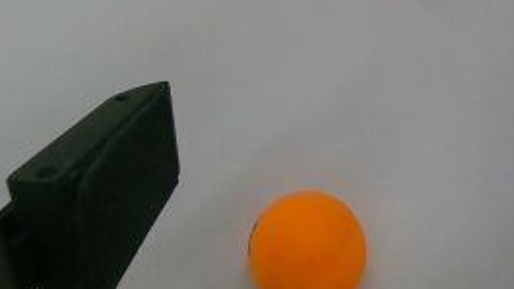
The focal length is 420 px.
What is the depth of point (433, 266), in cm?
16.5
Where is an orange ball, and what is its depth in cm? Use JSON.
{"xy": [305, 245], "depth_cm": 13.0}
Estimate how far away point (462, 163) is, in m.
0.191
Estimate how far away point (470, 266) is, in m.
0.167
